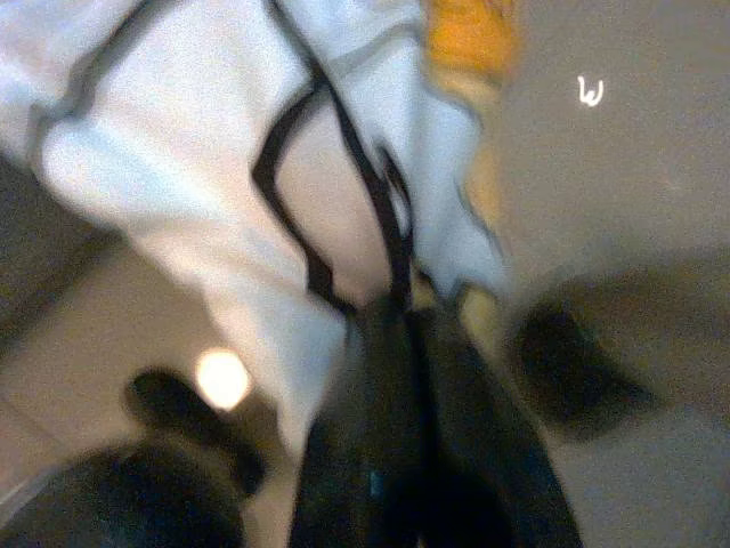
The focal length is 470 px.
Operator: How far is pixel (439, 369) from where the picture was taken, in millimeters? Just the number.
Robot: 70
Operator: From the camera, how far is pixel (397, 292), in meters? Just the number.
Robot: 0.095
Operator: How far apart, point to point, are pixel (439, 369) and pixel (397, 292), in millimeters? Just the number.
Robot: 27
